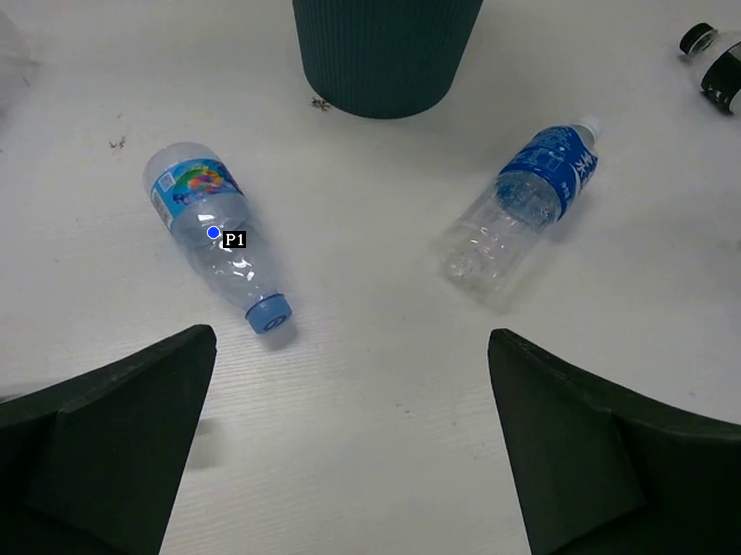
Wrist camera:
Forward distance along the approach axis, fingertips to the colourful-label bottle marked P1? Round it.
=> about 6 inches
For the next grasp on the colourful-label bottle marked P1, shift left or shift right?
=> left
